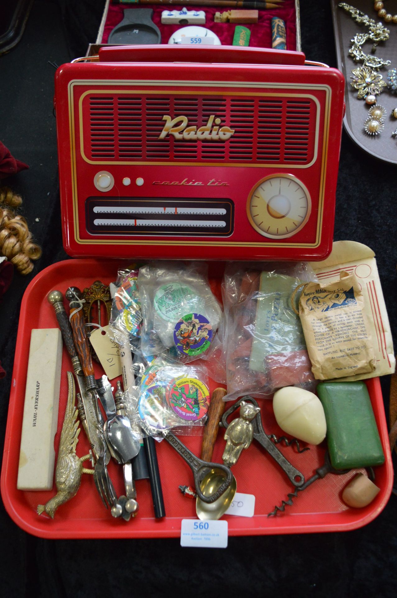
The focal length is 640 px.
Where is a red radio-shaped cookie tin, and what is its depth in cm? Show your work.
Pixel: (198, 153)
Edge pixels: (59, 150), (337, 158)
Size in the image = √((337 − 59)² + (158 − 150)²) = 278 px
Physical size ≈ 25.0 cm
Distance = focal length × physical size ÷ size in the image = 640 × 25.0 ÷ 278 = 57.6 cm
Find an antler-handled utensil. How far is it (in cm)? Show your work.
Pixel: (90, 389)
Edge pixels: (73, 287), (114, 515)
Size in the image = √((114 − 73)² + (515 − 287)²) = 232 px
Physical size ≈ 22.2 cm
Distance = focal length × physical size ÷ size in the image = 640 × 22.2 ÷ 232 = 61.2 cm
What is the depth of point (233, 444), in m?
0.590
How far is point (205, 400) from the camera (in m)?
0.617
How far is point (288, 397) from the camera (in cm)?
59.0
